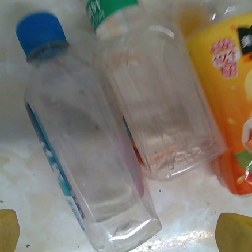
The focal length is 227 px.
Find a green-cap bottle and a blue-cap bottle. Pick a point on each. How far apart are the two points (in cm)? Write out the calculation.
Green-cap bottle: pixel (160, 109), depth ≈ 14.9 cm
Blue-cap bottle: pixel (91, 167), depth ≈ 13.9 cm
Difference across the image ≈ 5.7 cm
Depth difference = 14.9 - 13.9 = 1.0 cm
Straight-line distance = √(difference across the image² + depth difference²) = √(5.7² + 1.0²) = 5.8 cm
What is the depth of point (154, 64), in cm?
14.8
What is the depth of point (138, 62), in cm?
14.7
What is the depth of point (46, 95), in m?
0.14
